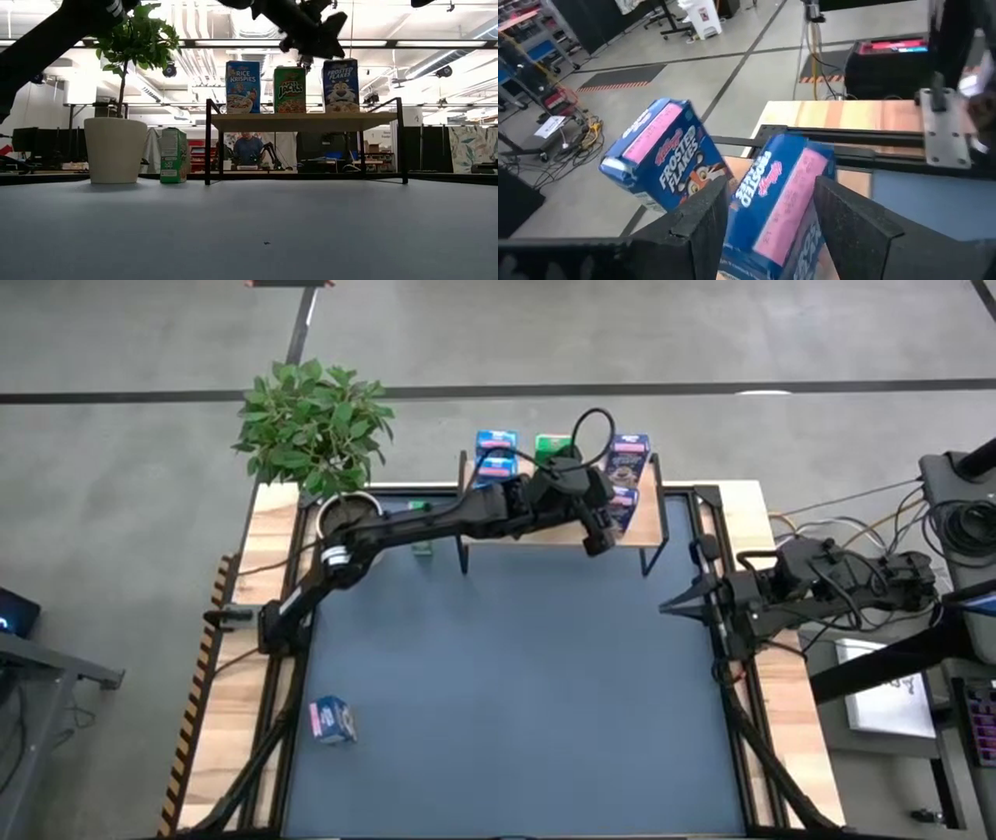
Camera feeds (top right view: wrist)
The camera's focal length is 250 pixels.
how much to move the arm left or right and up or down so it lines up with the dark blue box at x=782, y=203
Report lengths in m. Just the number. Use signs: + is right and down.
+0.004, +0.005
